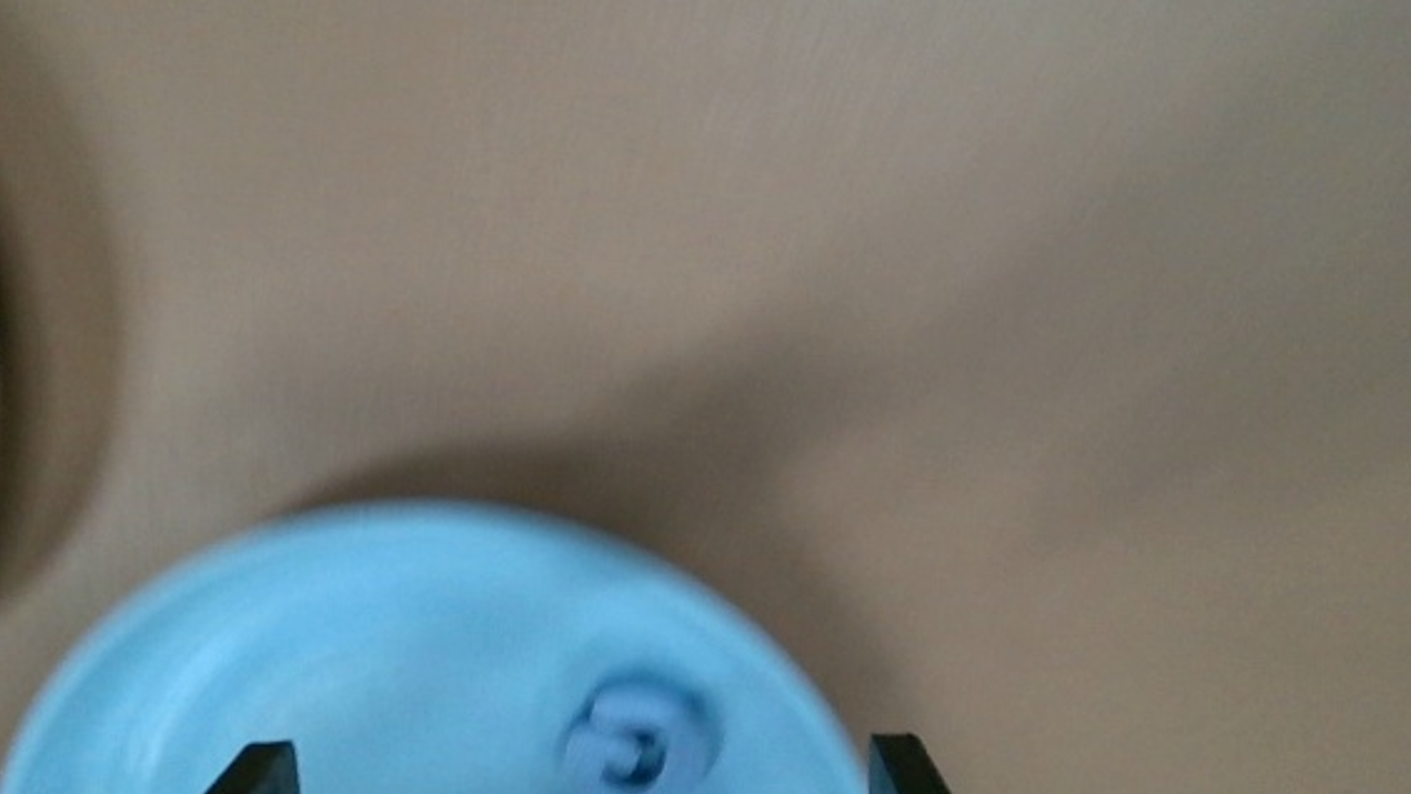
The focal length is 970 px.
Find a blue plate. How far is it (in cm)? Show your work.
Location: (428, 645)
Endpoints: (16, 747), (850, 747)
Apparent span = 850 − 16 = 834 px
Physical span ≈ 17.8 cm
Distance = focal length × physical span / apparent span = 970 × 17.8 / 834 = 20.7 cm
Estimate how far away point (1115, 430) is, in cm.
21.1
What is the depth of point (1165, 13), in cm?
19.5
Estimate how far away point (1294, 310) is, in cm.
20.5
